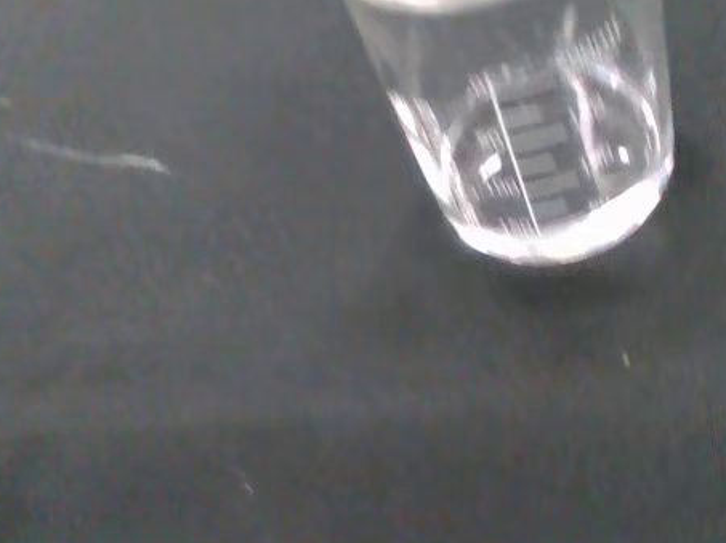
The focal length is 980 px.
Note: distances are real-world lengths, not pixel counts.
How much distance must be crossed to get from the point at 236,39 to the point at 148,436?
146mm

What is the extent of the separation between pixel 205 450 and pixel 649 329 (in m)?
0.118

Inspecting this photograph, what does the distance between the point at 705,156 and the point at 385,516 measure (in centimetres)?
12.5

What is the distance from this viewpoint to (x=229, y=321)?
278mm

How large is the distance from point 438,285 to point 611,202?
0.050 metres

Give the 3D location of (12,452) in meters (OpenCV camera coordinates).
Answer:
(-0.098, 0.051, 0.279)

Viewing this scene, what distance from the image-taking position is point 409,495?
0.233 meters

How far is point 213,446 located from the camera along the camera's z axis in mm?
258

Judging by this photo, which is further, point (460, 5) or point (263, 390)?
point (263, 390)

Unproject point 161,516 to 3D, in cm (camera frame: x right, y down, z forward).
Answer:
(-5.1, 6.3, 25.3)

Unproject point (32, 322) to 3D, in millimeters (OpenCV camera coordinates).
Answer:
(-99, 16, 302)

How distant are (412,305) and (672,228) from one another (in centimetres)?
7.0

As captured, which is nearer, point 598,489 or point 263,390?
point 598,489

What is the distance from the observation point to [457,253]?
0.869 ft

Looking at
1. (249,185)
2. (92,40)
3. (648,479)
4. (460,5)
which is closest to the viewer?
(460,5)

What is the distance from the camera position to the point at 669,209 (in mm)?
251

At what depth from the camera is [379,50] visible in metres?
0.216

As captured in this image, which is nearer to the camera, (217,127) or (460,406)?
(460,406)

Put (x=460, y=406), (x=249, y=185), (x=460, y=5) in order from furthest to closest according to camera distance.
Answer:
(x=249, y=185) → (x=460, y=406) → (x=460, y=5)

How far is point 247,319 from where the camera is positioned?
10.88 inches

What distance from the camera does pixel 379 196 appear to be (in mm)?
284

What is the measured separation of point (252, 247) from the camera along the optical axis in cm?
29.0

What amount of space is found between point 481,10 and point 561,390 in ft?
0.310
